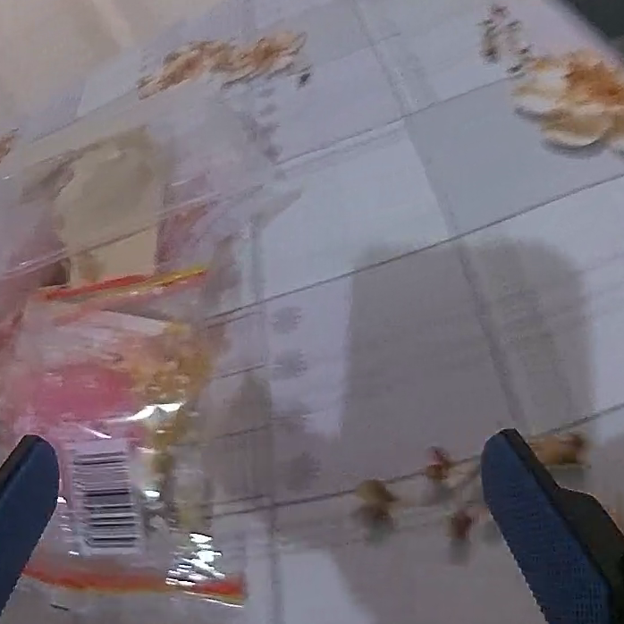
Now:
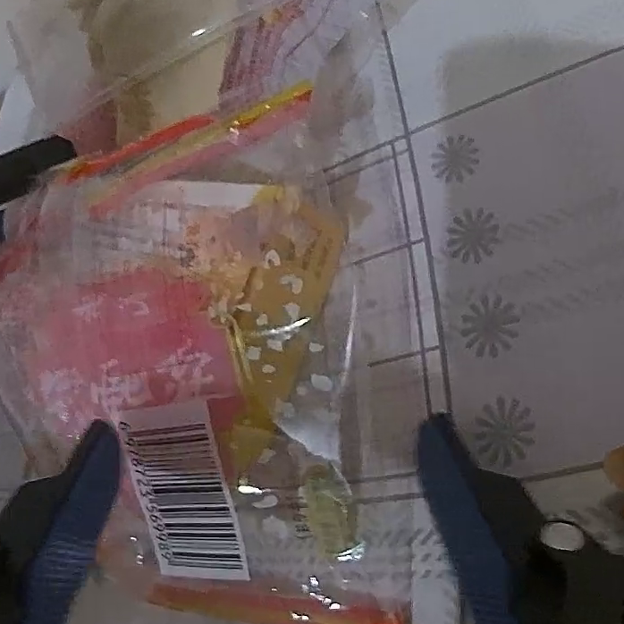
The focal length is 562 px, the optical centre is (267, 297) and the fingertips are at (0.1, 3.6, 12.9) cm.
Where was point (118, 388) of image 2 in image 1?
[69, 429]
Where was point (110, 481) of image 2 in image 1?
[47, 493]
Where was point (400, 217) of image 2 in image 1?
[248, 352]
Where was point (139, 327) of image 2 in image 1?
[86, 394]
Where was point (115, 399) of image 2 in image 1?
[67, 435]
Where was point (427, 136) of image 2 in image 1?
[271, 305]
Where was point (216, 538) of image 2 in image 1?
[122, 526]
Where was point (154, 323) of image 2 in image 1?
[95, 392]
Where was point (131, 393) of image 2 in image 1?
[77, 433]
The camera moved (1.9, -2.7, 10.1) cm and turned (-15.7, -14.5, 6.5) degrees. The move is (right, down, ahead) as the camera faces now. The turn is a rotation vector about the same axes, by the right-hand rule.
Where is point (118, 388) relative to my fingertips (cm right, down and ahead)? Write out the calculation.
Same point in image 1: (69, 429)
Lens distortion: too large to triangulate
Depth ≈ 15.0 cm
Right of the camera = (x - centre x) * depth / focal length = (118 - 267) * 15.0 / 562 = -4.0 cm
Down from the camera = (y - centre y) * depth / focal length = (388 - 297) * 15.0 / 562 = 2.4 cm
From the fingertips = (right, down, depth) - fingertips = (-4.0, 2.4, 15.0) - (0.1, 3.6, 12.9) = (-4.1, -1.2, 2.1) cm
Would the fingertips close on that exact spot? no
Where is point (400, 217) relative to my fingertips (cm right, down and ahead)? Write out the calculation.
Same point in image 1: (248, 352)
Lens distortion: small
Corrected for the turn = (248, 352) rotated by (15.7, 14.5, -6.5) degrees = (391, 189)
Parallax in y = 189 - 217 = -28 px
Pixels from centre = 189 - 297 = -108 px
Depth = (focal length * move down - pixels from centre * move ahead) / parallax = (562 * (-2.7) - (-108) * 10.1) / (-28) = (-1517.4 - (-1090.8)) / (-28) = -426.6 / (-28) = 15.2 cm
Right of the camera = (x - centre x) * depth / focal length = (400 - 267) * 15.2 / 562 = 3.6 cm
Down from the camera = (y - centre y) * depth / focal length = (217 - 297) * 15.2 / 562 = -2.2 cm
From the fingertips = (right, down, depth) - fingertips = (3.6, -2.2, 15.2) - (0.1, 3.6, 12.9) = (3.5, -5.8, 2.3) cm
Would the fingertips close on that exact spot? no
